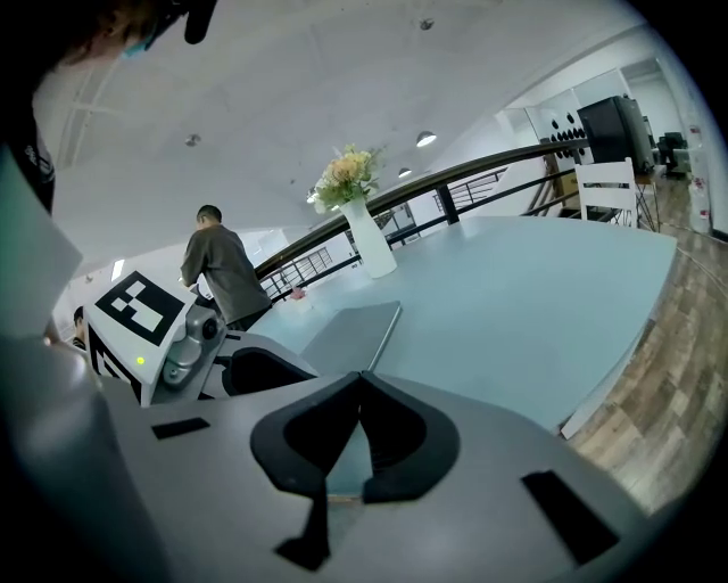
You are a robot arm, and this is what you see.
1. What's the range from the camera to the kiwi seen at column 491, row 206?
I can't answer that: there isn't a kiwi in the photo.
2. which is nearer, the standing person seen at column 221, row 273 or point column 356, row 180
Of the standing person seen at column 221, row 273 and point column 356, row 180, the shallower in depth is point column 356, row 180.
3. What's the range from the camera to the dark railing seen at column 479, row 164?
The depth of the dark railing seen at column 479, row 164 is 714 millimetres.
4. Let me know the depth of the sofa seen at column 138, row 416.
I can't tell, because I don't see any sofa.
